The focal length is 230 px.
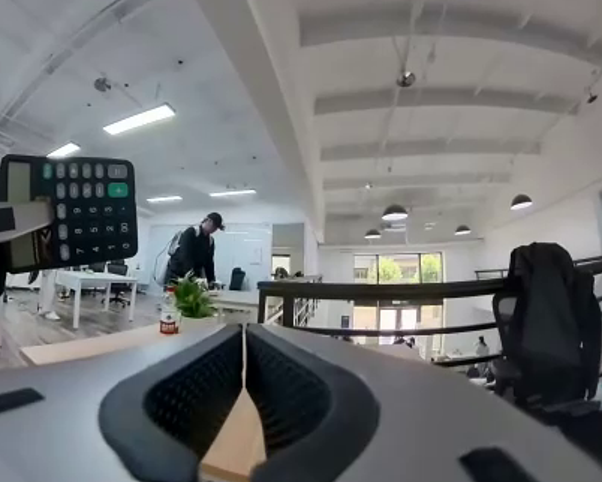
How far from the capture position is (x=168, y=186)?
21.434ft

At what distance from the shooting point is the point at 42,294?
2.107 meters

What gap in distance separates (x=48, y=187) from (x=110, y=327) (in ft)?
13.345

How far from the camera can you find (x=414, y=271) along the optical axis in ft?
25.439

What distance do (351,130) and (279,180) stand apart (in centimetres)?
284.9

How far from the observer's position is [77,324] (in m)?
2.215

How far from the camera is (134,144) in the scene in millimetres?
4087

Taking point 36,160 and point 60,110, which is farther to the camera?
point 60,110

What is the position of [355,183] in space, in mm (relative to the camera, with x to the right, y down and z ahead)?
(1600, -1617, 6505)

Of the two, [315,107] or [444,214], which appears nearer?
[315,107]

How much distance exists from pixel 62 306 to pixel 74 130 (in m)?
3.932

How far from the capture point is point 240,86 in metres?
2.962

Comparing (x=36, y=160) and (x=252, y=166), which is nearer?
(x=36, y=160)

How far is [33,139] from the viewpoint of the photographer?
2637mm

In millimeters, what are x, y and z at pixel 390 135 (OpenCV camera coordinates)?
(1981, -2175, 4586)

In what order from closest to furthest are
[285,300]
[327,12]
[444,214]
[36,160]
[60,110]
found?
[36,160]
[285,300]
[327,12]
[60,110]
[444,214]

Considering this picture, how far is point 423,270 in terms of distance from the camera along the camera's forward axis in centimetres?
782.2

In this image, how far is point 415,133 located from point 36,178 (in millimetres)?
5624

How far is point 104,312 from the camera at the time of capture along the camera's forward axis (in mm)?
3398

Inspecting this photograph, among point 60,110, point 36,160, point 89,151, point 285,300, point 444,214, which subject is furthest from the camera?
point 444,214

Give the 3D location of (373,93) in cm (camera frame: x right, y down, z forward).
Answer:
(133.1, -240.3, 341.4)

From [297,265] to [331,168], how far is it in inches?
111.41

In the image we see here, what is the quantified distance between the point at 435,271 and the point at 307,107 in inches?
281.20
